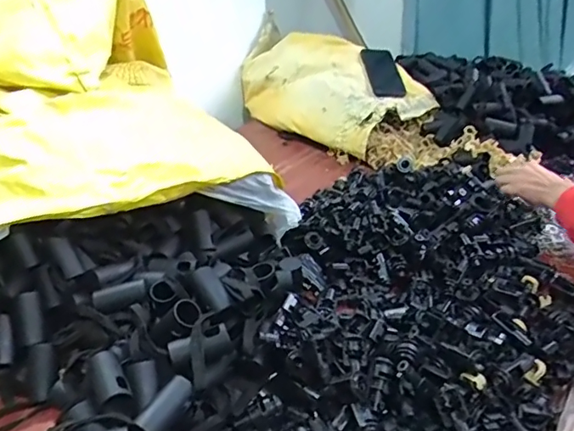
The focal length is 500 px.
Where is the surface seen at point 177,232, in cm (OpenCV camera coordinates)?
(-15.8, 2.4, 72.3)

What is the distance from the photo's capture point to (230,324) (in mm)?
570

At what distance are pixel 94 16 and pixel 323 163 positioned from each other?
54.4 centimetres

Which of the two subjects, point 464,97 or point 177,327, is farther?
point 464,97

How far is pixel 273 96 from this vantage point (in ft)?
4.330

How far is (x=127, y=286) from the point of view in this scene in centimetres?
58.4

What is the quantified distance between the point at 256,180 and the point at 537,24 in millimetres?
1206

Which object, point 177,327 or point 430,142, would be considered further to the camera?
point 430,142

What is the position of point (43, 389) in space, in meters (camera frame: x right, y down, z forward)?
(-0.265, 0.190, 0.548)

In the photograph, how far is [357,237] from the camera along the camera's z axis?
751mm

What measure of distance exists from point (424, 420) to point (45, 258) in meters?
0.472

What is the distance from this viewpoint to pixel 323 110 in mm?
1112

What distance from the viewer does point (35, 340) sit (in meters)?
0.576

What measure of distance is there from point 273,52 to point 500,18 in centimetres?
72.0

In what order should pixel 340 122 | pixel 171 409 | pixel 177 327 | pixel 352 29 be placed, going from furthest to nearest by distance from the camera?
1. pixel 352 29
2. pixel 340 122
3. pixel 177 327
4. pixel 171 409

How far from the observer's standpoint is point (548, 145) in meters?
1.014

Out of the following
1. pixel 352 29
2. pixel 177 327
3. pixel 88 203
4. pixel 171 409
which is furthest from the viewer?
pixel 352 29

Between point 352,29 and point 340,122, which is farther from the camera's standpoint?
point 352,29

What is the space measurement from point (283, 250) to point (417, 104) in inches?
22.58

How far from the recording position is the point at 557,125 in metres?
1.007

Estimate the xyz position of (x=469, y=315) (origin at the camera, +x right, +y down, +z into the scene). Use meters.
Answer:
(0.221, 0.120, 0.606)

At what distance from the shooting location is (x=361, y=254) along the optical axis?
73.4cm

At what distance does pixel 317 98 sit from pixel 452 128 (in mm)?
305
